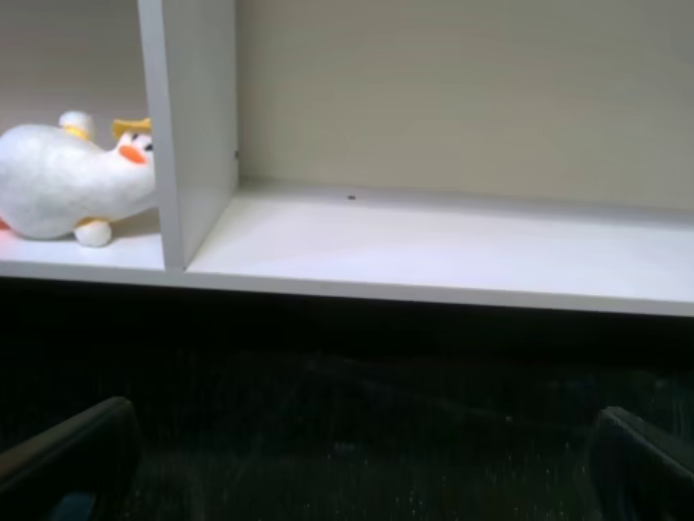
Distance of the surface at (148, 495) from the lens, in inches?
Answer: 10.3 in
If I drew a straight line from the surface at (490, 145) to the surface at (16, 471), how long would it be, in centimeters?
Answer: 46.0 cm
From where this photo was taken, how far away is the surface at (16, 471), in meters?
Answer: 0.069 m
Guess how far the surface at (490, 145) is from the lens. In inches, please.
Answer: 18.2 in
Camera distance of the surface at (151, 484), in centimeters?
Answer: 26.9 cm
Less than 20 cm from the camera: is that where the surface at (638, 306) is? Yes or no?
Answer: no
